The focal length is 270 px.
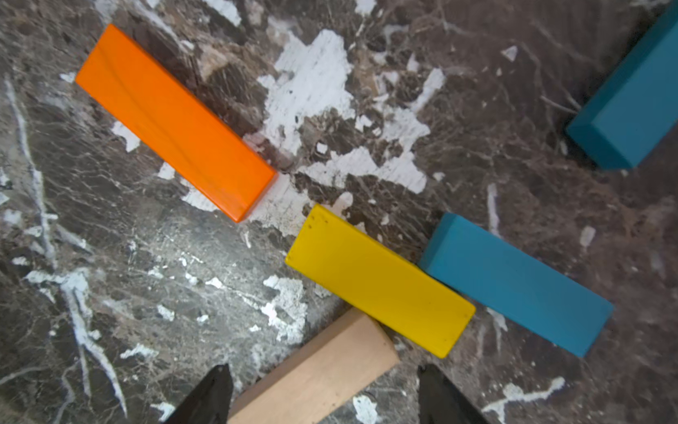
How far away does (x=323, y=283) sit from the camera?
0.13 m

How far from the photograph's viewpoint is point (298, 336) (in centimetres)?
14.7

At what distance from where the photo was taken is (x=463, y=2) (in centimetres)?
13.5

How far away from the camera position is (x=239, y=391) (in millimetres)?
147

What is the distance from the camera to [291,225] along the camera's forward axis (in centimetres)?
14.0

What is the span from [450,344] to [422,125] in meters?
0.10

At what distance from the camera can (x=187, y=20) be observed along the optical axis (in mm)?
127

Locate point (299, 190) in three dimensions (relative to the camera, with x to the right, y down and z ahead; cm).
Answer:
(-2.0, -1.0, 13.8)

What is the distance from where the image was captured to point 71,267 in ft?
0.44

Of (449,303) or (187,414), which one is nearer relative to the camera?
(187,414)

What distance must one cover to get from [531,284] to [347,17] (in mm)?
145

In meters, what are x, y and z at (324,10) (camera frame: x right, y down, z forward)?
(-0.007, -0.086, 0.131)

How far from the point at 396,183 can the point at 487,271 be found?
2.26 inches

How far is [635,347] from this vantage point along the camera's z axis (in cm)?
15.8

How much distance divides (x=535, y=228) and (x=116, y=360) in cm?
23.3

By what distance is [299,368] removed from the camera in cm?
13.4

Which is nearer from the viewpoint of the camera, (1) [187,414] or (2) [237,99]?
(1) [187,414]

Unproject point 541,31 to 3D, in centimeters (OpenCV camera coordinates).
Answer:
(9.5, -7.9, 13.8)

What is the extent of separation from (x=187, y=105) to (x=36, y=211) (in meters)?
0.10

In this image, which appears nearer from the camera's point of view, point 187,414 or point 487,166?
point 187,414

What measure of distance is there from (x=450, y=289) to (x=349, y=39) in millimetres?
121
